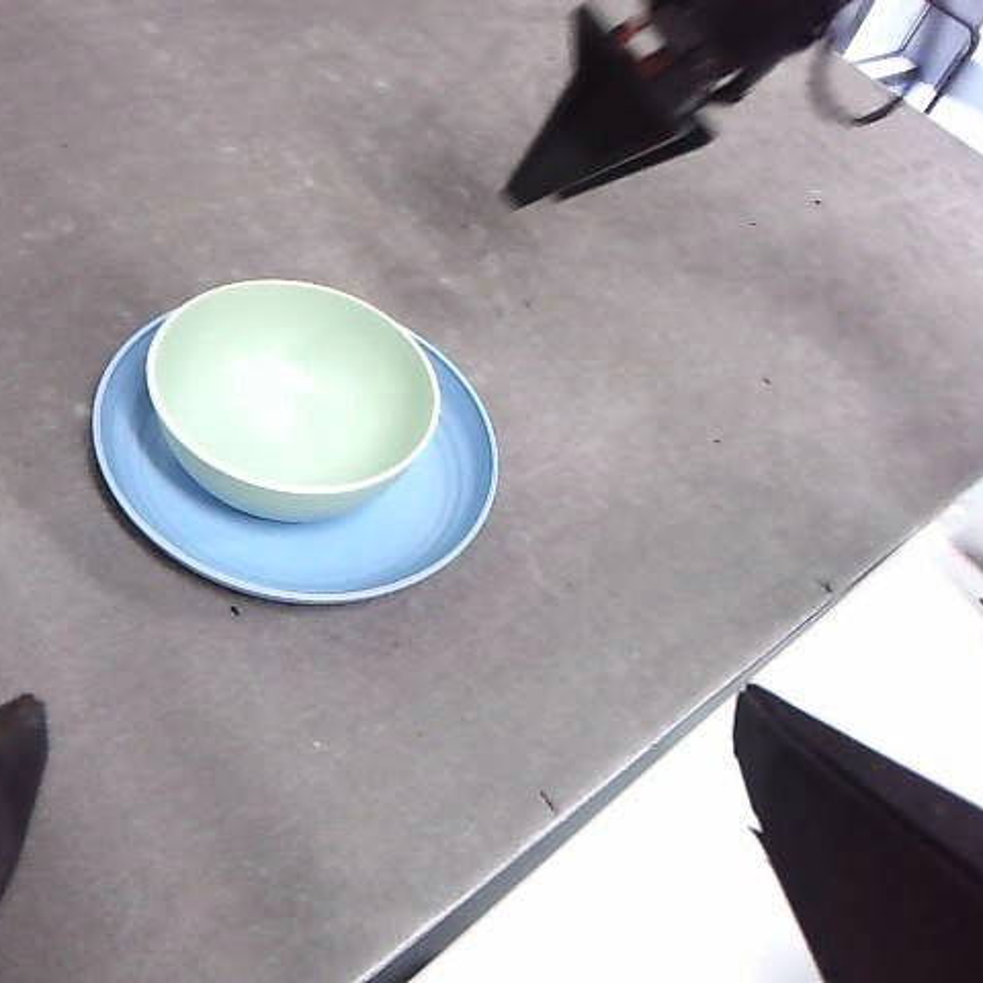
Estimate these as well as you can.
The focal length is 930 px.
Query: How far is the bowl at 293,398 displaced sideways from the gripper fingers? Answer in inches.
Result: 2.2in left
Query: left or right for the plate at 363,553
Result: left
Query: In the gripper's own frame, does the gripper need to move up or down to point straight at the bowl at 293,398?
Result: down
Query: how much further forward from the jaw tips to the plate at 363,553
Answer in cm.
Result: 30.3cm
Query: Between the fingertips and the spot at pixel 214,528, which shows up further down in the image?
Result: the fingertips
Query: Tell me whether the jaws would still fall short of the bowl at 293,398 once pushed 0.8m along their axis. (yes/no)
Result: no
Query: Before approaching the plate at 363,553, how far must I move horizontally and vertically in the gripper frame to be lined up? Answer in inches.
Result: 0.6in left; 4.5in down
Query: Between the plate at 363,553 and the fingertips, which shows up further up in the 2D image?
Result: the plate at 363,553
